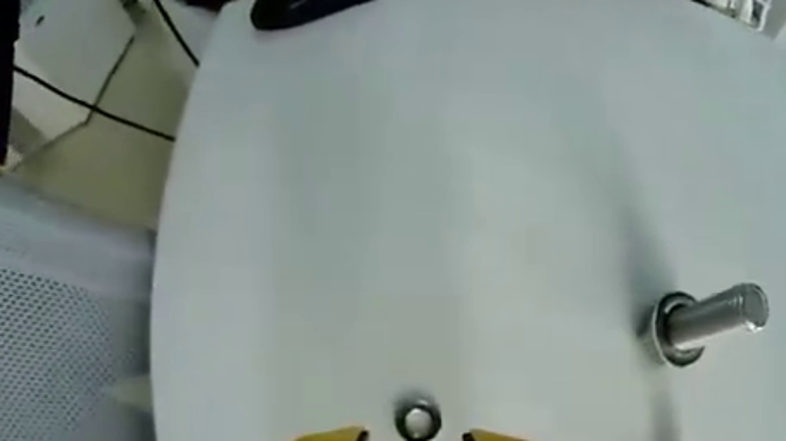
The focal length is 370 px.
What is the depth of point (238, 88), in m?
0.21
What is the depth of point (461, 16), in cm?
21.6
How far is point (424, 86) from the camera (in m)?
0.19
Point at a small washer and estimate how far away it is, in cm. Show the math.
Location: (419, 419)
Edge pixels: (395, 419), (440, 419)
Size in the image = 440 - 395 = 45 px
Actual size: about 1.8 cm
Depth = focal length * actual size / size in the image = 370 * 1.8 / 45 = 14.8 cm
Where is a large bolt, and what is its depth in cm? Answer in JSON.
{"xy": [705, 321], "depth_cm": 10.2}
